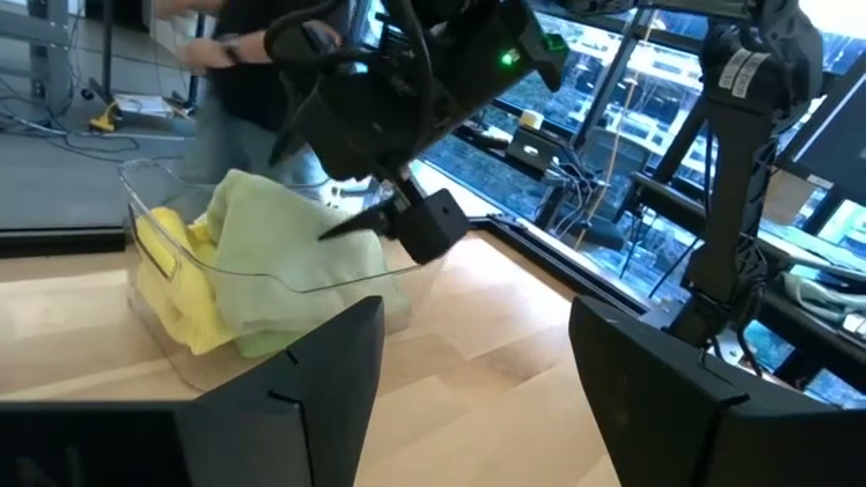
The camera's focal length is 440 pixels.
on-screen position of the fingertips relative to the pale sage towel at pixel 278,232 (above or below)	Below
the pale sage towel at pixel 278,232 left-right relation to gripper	Left
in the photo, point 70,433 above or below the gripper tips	Below
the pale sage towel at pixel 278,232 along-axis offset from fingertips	21.1 cm
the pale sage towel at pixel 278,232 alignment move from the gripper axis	12.9 cm to the left, then 4.4 cm down
